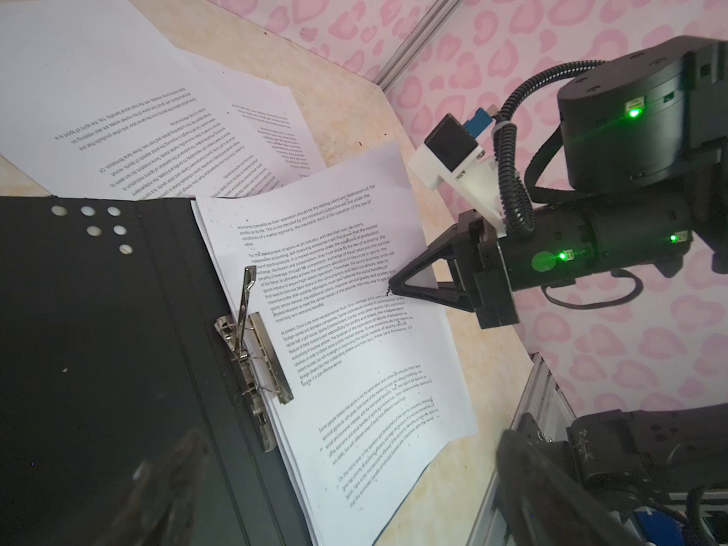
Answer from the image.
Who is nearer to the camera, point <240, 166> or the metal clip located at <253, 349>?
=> That's the metal clip located at <253, 349>.
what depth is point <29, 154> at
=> About 7.7 inches.
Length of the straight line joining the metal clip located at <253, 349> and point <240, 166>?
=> Just about 7.6 inches.
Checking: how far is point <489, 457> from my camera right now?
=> It's roughly 16.1 inches from the lens.
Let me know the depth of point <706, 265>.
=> I'd estimate 21.7 inches.
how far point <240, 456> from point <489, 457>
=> About 13.3 inches.
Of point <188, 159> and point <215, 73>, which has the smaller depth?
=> point <188, 159>
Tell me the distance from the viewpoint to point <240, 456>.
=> 8.1 inches or so.
